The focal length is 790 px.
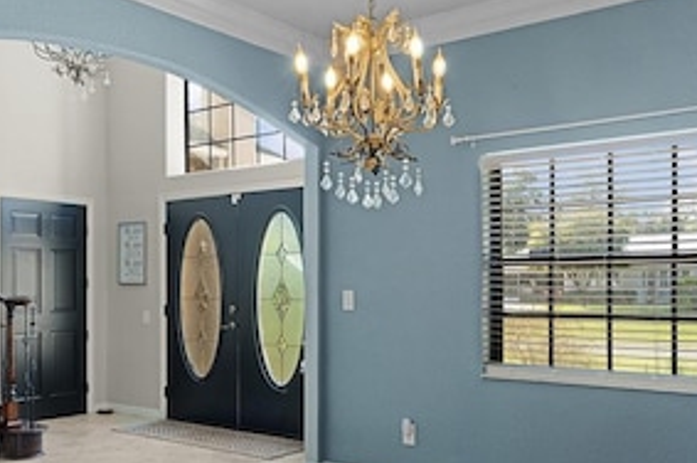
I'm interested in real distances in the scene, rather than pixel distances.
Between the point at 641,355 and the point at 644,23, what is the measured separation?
1664 millimetres

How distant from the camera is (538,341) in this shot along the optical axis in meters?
4.37

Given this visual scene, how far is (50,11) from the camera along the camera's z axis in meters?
3.62

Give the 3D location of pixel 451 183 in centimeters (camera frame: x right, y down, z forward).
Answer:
(60, -27, 469)

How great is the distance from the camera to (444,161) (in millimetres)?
4721

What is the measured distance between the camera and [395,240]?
4.92m

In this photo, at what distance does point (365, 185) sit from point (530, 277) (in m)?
1.09

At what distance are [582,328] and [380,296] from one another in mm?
1278

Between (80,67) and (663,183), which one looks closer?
(663,183)

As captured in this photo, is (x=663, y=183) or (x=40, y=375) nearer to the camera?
(x=663, y=183)

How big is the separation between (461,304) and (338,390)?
109cm

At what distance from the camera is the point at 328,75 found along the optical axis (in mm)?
2707

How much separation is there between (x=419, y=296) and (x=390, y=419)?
2.64ft

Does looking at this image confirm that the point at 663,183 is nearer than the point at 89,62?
Yes

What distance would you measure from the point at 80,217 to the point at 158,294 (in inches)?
43.6

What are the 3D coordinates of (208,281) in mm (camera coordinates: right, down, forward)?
(-1301, 478, 7192)

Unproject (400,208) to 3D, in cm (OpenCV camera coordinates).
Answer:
(31, -13, 490)

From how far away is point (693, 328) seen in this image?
3.93 m

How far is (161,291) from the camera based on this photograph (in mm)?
7445

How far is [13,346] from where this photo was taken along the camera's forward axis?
6219 millimetres

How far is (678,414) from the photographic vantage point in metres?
3.88
